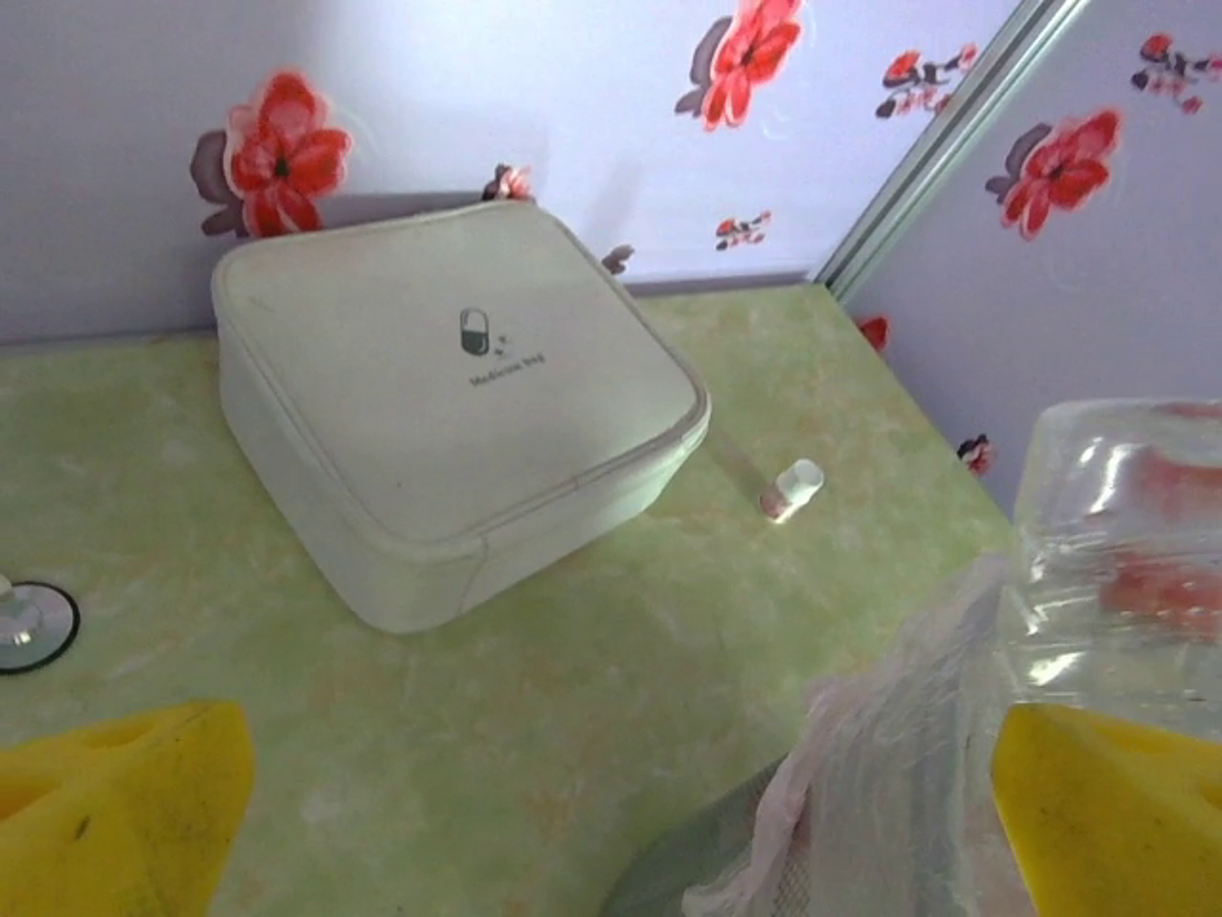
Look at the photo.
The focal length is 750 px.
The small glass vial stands 51 mm high.
